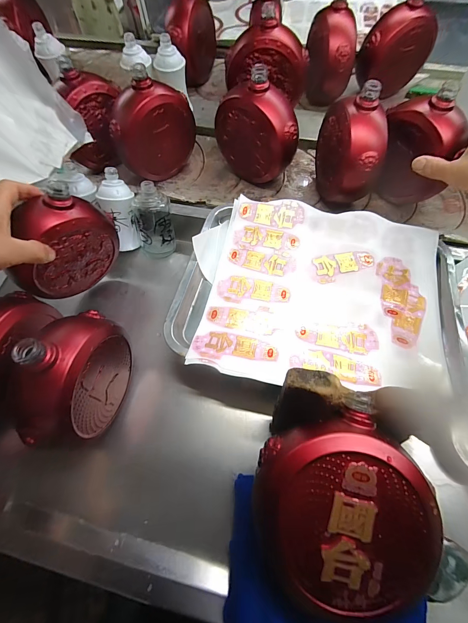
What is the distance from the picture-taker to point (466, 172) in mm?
319

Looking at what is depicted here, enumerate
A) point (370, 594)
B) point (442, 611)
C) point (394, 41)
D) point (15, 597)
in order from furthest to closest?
point (15, 597), point (394, 41), point (442, 611), point (370, 594)

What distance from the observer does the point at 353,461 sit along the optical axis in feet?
0.692

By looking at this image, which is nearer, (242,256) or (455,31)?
(242,256)

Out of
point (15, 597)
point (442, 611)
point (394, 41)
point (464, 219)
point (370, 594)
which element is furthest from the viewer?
point (15, 597)

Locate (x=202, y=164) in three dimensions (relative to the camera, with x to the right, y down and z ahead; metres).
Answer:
(-0.060, -0.283, 0.546)

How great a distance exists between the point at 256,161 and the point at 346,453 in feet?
1.437

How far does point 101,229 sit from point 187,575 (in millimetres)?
402

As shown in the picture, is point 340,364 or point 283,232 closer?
point 340,364

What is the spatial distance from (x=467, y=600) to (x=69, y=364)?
1.460 feet

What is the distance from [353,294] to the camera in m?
0.375

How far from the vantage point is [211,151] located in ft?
1.851

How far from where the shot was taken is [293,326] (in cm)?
34.9

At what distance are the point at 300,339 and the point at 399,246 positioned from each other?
0.695ft

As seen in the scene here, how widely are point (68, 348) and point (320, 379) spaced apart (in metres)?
0.228

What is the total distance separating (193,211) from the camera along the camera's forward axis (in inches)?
18.58

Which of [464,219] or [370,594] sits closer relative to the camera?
[370,594]

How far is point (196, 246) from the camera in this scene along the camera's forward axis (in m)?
0.384

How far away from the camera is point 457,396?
1.002ft

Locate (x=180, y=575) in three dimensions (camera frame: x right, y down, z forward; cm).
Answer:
(-5.3, 26.5, 28.5)

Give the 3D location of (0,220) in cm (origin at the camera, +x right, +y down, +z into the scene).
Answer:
(-23.0, -8.9, 28.0)

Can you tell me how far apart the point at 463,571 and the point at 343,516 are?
198 mm

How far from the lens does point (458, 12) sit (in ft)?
2.725
